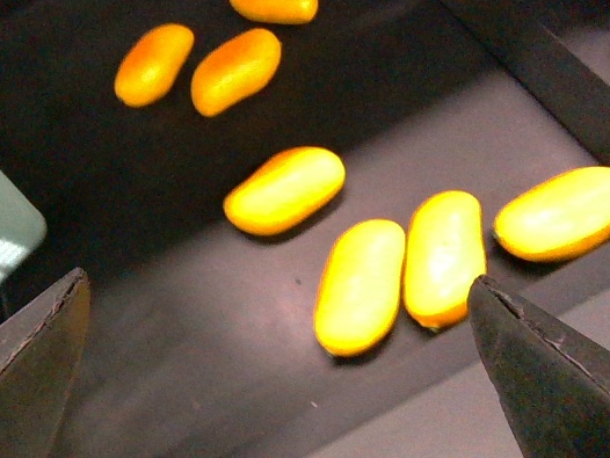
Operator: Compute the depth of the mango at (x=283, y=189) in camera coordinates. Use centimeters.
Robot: 39.1
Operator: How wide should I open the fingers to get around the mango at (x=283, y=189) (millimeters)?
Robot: 63
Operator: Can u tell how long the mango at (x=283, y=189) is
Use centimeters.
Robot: 10.6
